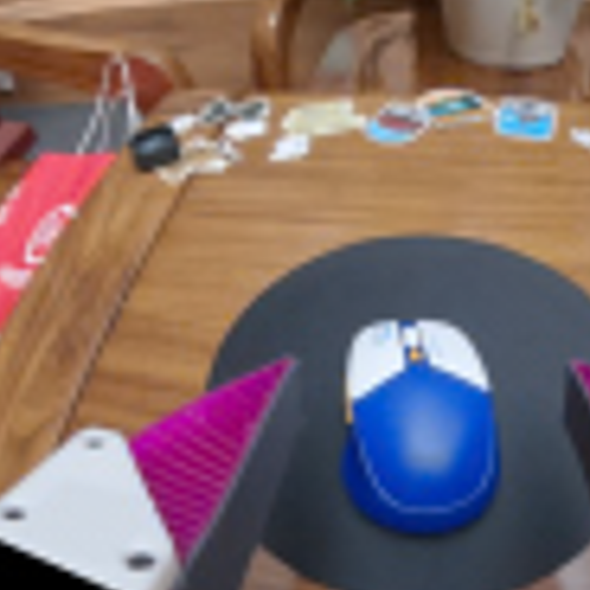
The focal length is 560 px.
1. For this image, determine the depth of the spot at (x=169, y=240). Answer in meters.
0.367
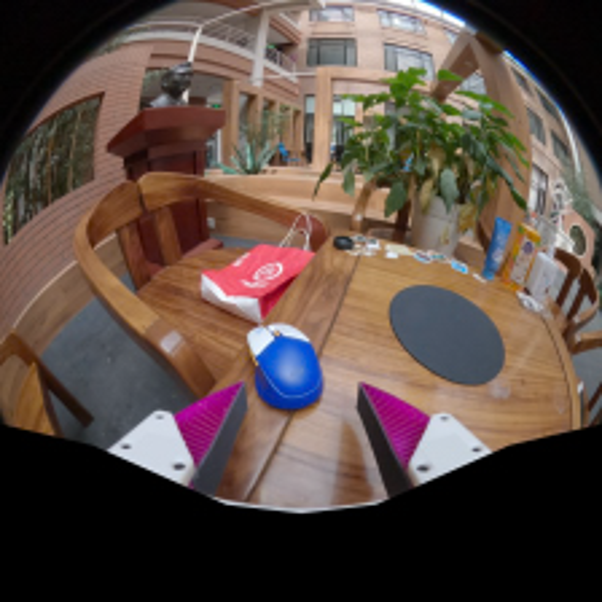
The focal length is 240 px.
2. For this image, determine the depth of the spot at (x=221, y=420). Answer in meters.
0.108
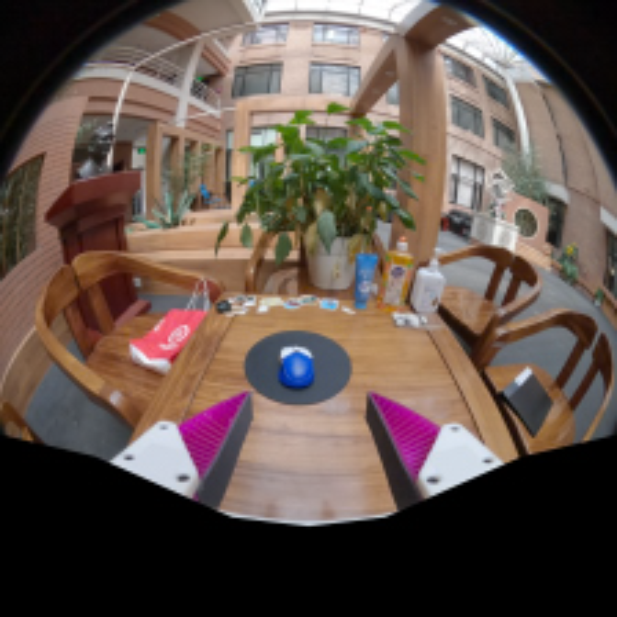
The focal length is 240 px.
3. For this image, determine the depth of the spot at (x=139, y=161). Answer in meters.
4.959
